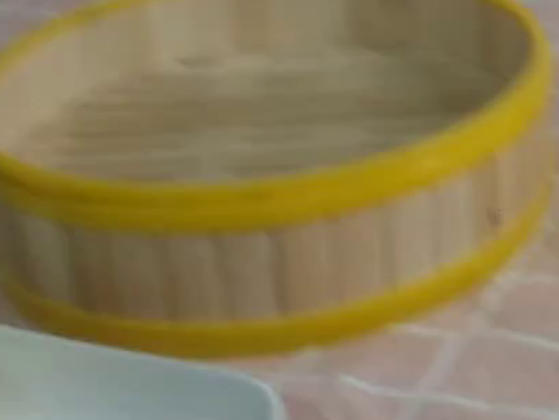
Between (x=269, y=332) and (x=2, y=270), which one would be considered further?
(x=2, y=270)

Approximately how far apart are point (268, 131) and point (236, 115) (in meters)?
0.024

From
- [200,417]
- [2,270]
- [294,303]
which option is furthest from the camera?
[2,270]

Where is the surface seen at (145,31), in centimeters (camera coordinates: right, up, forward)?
(-5.8, 7.9, 58.8)

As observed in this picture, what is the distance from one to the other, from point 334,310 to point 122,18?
0.687ft

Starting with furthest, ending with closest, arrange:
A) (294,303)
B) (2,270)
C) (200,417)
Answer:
(2,270)
(294,303)
(200,417)

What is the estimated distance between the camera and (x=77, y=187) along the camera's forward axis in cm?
42.4

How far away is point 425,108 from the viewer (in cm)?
53.1

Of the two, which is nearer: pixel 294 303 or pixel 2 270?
pixel 294 303

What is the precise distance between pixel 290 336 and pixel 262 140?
12.0 centimetres

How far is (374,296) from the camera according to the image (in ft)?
1.412

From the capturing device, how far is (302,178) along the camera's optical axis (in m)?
0.403

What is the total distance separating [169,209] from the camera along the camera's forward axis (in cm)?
41.2

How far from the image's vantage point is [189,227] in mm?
413

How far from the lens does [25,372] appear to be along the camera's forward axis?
430 mm

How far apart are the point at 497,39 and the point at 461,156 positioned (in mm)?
126

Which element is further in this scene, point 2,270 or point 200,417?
point 2,270

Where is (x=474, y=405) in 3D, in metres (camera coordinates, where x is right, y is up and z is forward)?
(0.061, -0.062, 0.392)

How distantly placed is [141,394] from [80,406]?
21mm

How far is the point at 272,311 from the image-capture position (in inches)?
16.84

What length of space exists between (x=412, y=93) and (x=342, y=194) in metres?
0.152

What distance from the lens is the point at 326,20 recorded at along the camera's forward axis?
595mm

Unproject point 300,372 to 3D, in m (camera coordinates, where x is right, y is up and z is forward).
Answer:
(0.007, -0.055, 0.423)
